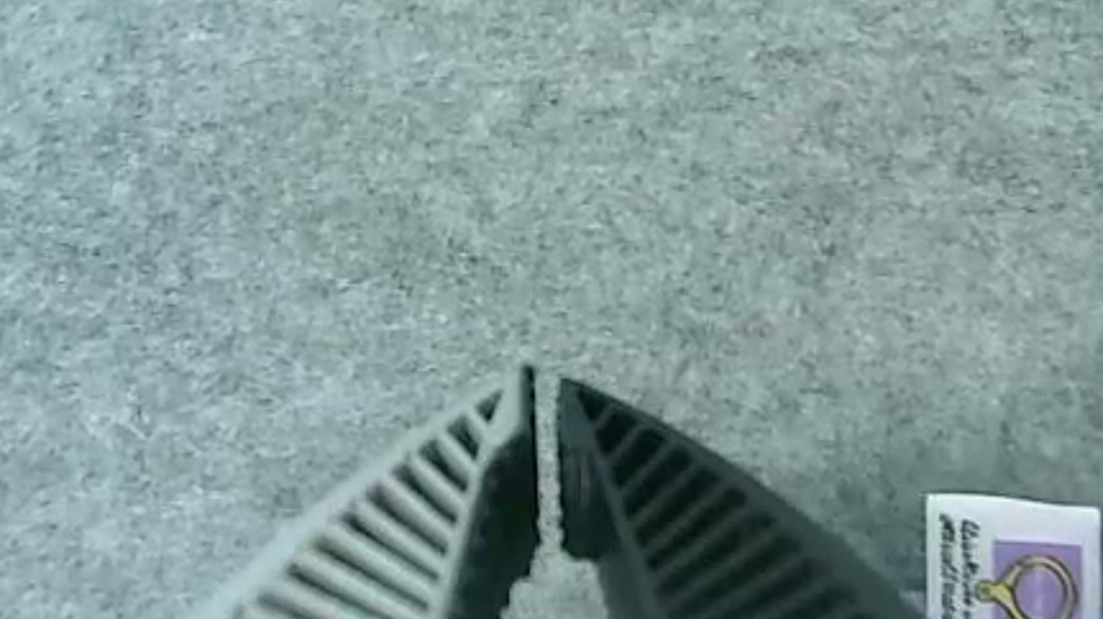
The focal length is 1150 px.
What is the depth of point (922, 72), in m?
0.268
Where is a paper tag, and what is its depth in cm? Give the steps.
Position in the image: (1017, 566)
Opposite edges: (927, 580), (1101, 580)
Span in pixels = 1101 − 927 = 174 px
Physical span ≈ 2.8 cm
Depth = focal length × physical span ÷ span in pixels = 1150 × 2.8 ÷ 174 = 18.5 cm
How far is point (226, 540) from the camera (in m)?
0.225
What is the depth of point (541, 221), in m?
0.255
